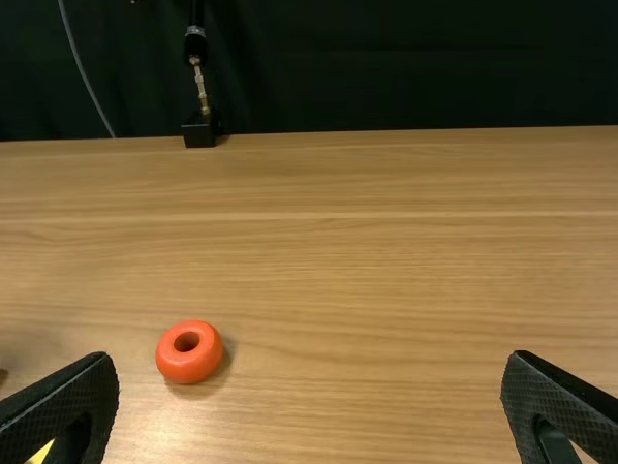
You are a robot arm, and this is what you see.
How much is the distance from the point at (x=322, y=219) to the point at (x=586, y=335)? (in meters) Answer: 0.240 m
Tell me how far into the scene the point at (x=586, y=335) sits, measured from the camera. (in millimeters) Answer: 276 mm
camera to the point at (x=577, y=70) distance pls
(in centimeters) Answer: 62.3 cm
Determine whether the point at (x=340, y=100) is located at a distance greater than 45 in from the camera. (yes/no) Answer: no
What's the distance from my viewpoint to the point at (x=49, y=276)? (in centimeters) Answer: 36.4 cm
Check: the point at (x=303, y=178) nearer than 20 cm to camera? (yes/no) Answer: no
